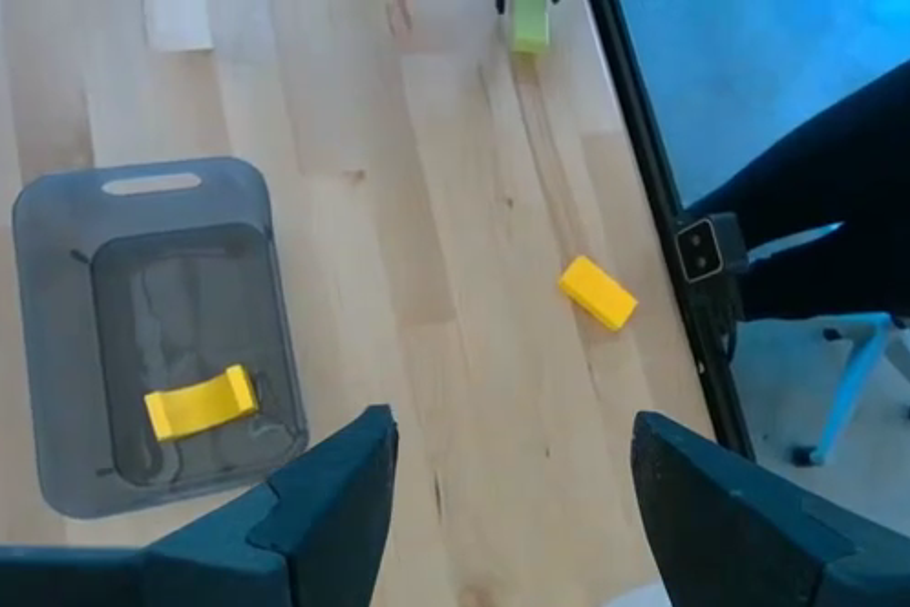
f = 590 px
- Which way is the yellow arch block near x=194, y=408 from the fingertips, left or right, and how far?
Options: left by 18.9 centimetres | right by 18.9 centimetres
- left by 18.9 centimetres
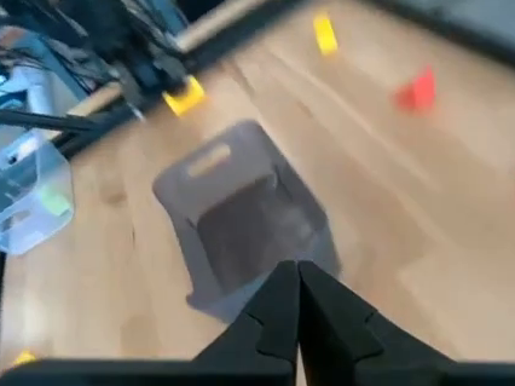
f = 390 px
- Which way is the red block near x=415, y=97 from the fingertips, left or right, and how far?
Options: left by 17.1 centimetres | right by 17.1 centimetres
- right by 17.1 centimetres
